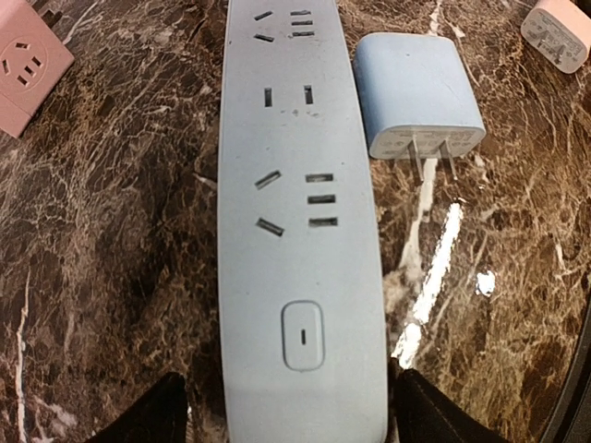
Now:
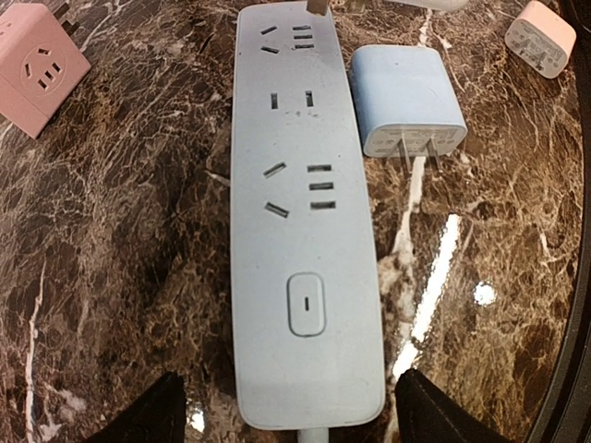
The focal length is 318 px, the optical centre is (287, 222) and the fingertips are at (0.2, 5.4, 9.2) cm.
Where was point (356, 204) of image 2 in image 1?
[361, 220]
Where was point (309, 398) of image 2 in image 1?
[306, 433]
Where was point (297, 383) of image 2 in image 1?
[293, 417]
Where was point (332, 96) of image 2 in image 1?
[335, 92]
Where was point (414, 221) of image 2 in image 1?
[423, 231]
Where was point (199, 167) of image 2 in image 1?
[186, 169]
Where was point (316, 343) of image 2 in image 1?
[313, 378]
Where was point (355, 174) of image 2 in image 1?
[361, 185]
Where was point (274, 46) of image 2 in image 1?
[269, 34]
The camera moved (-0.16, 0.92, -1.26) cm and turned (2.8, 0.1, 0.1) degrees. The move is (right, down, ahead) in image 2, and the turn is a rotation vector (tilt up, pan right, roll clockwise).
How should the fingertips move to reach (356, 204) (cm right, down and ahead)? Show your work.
Same point in image 1: (361, 220)
Lens distortion: small
Without the rotation = (361, 220) rotated by (-2.8, -0.1, -0.1) degrees = (360, 235)
Parallax in y = 235 - 204 = 31 px
Pixels from centre = 235 - 222 = 13 px
Depth = (focal length · move down - pixels from centre · move ahead) / parallax = (318 · 0.92 - 13 · (-1.26)) / 31 = (292.56 - (-16.38)) / 31 = 308.94 / 31 = 10.0 cm
Right of the camera = (x - centre x) · depth / focal length = (356 - 287) · 10.0 / 318 = 2.2 cm
Down from the camera = (y - centre y) · depth / focal length = (204 - 222) · 10.0 / 318 = -0.6 cm
From the fingertips = (right, down, depth) - fingertips = (2.2, -0.6, 10.0) - (0.2, 5.4, 9.2) = (2.0, -6.0, 0.8) cm
Between the fingers? no
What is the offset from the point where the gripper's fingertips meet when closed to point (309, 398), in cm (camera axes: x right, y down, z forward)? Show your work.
Same point in image 1: (306, 433)
Lens distortion: too large to triangulate
Depth by eye ≈ 8.1 cm
Right of the camera ≈ 0.6 cm
Down from the camera ≈ 5.0 cm
From the fingertips = (right, down, depth) - fingertips = (0.6, 5.0, 8.1) - (0.2, 5.4, 9.2) = (0.4, -0.4, -1.1) cm
Between the fingers? yes
